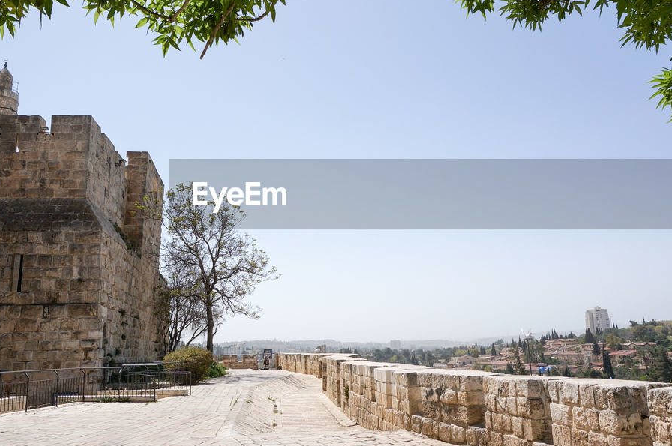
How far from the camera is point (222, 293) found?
24.7 m

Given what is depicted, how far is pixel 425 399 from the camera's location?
710 centimetres

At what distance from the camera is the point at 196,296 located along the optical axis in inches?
941

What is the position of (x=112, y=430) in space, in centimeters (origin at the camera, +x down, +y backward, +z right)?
(300, -808, -325)

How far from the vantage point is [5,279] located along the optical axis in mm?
13768

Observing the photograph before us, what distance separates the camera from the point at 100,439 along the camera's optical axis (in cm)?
724

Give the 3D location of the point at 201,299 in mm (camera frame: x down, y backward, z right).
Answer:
(3281, -23956, -5842)

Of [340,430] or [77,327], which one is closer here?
[340,430]

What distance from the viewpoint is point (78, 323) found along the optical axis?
13.8 meters

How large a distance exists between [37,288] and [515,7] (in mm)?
12804

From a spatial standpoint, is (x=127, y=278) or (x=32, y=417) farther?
(x=127, y=278)

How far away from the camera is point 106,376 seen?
47.1 feet

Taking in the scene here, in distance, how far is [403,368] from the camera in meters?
8.49

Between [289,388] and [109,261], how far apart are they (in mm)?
7224

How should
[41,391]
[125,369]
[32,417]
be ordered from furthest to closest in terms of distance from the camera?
1. [125,369]
2. [41,391]
3. [32,417]

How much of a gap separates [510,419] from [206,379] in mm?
15522

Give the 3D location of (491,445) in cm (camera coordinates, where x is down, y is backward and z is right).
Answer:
(227, -588, 158)

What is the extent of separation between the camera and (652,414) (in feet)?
13.2

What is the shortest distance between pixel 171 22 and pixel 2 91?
31530mm

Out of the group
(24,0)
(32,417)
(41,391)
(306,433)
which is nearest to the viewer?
(24,0)

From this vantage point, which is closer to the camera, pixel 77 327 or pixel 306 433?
pixel 306 433

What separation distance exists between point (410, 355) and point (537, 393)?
76.3ft

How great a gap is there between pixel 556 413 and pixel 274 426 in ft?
22.0
